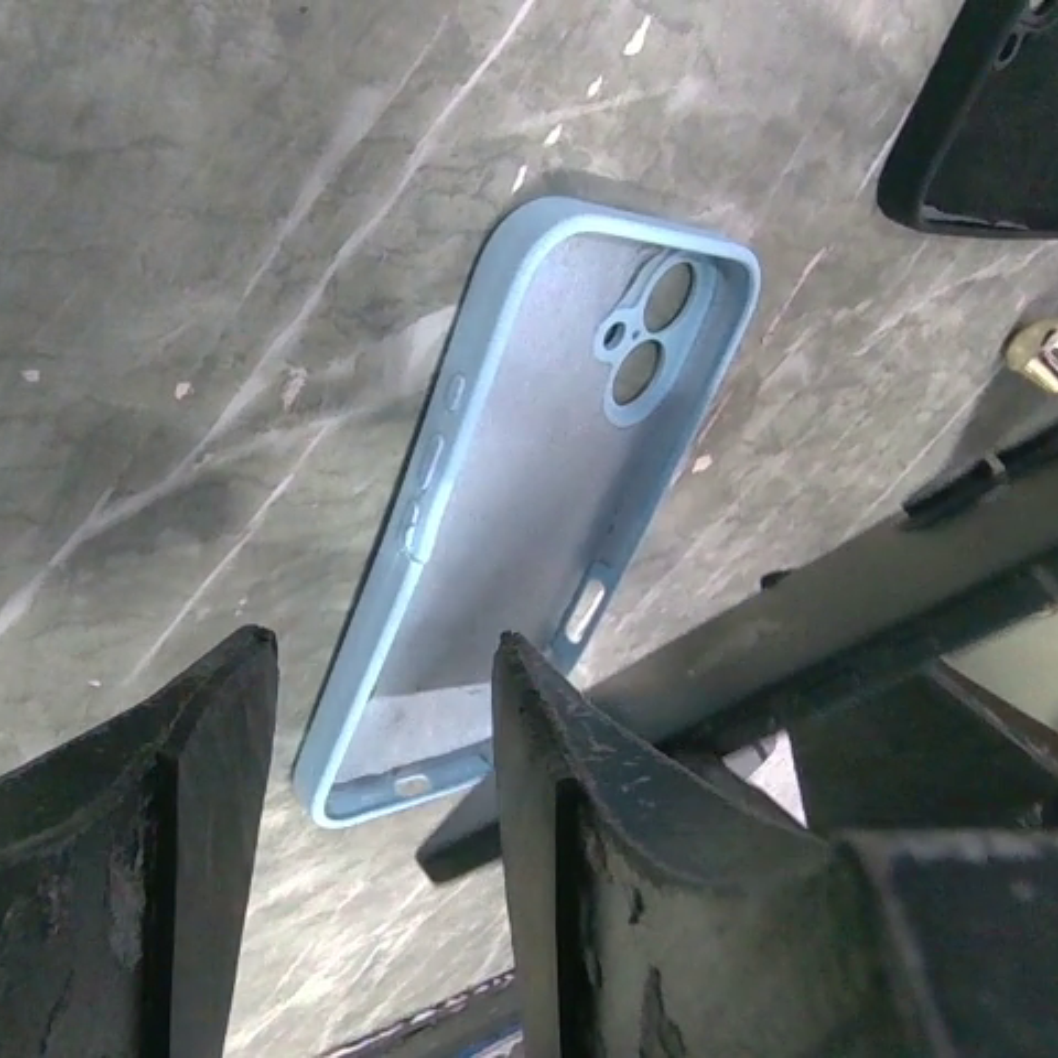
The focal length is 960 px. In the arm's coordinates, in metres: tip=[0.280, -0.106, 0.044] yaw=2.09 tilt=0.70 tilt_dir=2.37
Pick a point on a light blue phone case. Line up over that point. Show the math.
Light blue phone case: pixel (589, 358)
Spot straight below the gripper: (261, 528)
Offset right in the picture ≈ 0.080 m
Offset up in the picture ≈ 0.009 m
Picture right, in the arm's axes = (cos(yaw), sin(yaw)) = (cos(2.09), sin(2.09)) = (-0.496, 0.868)
Picture up, in the arm's axes = (-sin(yaw), cos(yaw)) = (-0.868, -0.496)
Move = offset right · picture right + offset up · picture up = 0.080 · (-0.496, 0.868) + 0.009 · (-0.868, -0.496) = (-0.047, 0.065) m
Target = tip + move = (0.280, -0.106) + (-0.047, 0.065) = (0.233, -0.041) m
Length of the move = √((-0.047)² + 0.065²) = 0.080 m
Lined up already (within 0.02 m)? 0.080 ≥ 0.02, so no
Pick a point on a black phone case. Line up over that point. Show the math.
Black phone case: pixel (1017, 159)
Spot straight below the gripper: (261, 528)
Offset right in the picture ≈ 0.239 m
Offset up in the picture ≈ 0.020 m
Picture right, in the arm's axes = (cos(yaw), sin(yaw)) = (cos(2.09), sin(2.09)) = (-0.496, 0.868)
Picture up, in the arm's axes = (-sin(yaw), cos(yaw)) = (-0.868, -0.496)
Move = offset right · picture right + offset up · picture up = 0.239 · (-0.496, 0.868) + 0.020 · (-0.868, -0.496) = (-0.136, 0.198) m
Target = tip + move = (0.280, -0.106) + (-0.136, 0.198) = (0.144, 0.092) m
Length of the move = √((-0.136)² + 0.198²) = 0.240 m
Lined up already (within 0.02 m)? 0.240 ≥ 0.02, so no
